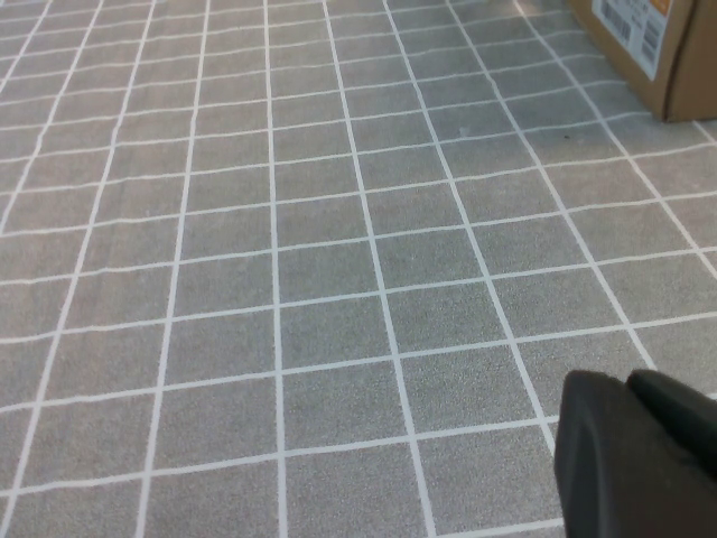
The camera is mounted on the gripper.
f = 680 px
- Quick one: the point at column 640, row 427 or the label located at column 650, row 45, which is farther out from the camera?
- The label located at column 650, row 45.
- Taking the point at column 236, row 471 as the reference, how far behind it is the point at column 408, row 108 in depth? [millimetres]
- 174 millimeters.
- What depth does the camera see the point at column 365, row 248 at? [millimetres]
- 329 millimeters.
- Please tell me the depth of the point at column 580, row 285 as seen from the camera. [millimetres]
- 299 millimeters.
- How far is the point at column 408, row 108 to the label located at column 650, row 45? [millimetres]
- 140 millimeters.
